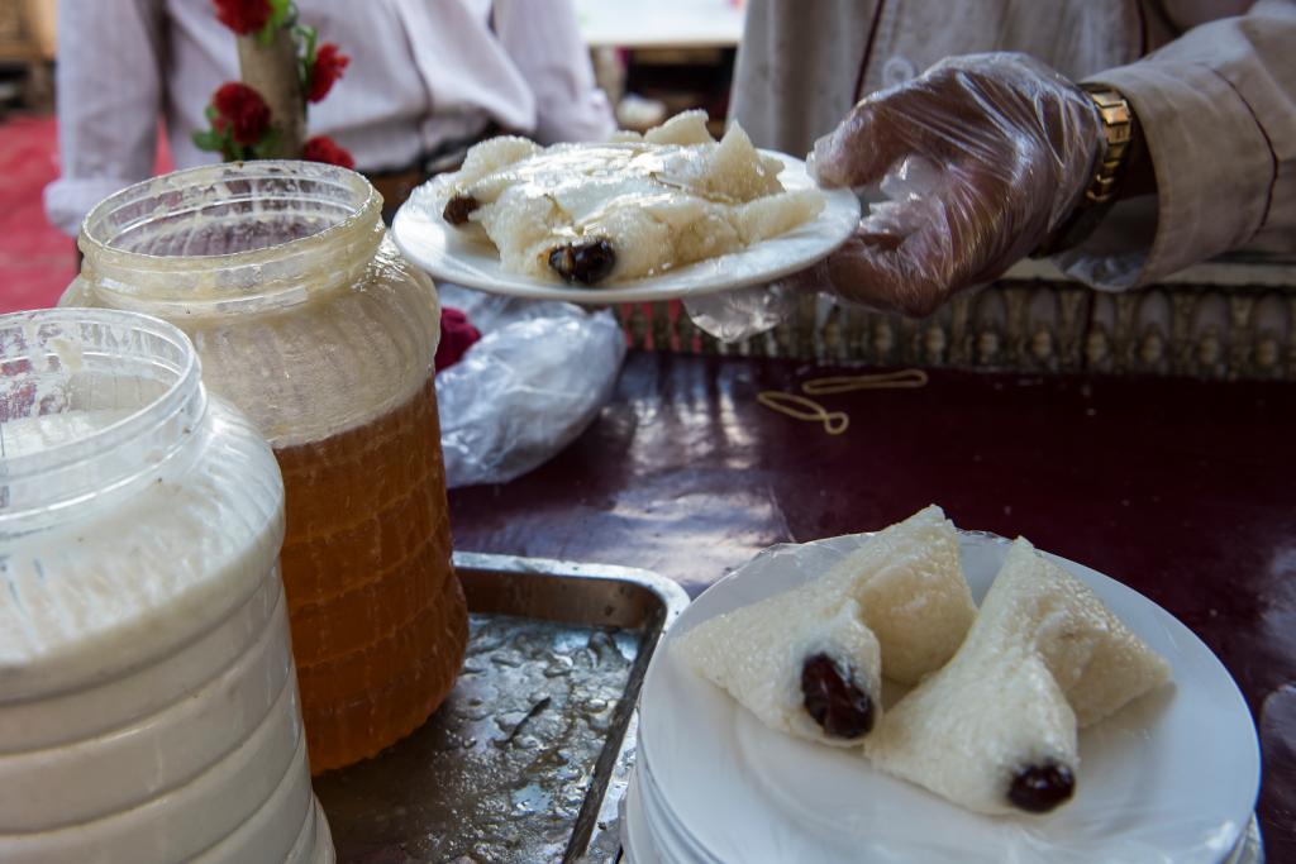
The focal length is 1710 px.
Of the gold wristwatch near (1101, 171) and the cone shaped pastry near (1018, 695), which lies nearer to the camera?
the cone shaped pastry

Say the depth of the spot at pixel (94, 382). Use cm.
52.7cm

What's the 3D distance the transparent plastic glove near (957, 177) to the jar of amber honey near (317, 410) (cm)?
32.1cm

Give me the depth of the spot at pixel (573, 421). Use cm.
83.7cm

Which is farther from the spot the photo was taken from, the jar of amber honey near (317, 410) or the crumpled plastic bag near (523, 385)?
the crumpled plastic bag

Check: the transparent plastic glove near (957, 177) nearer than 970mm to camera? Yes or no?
yes

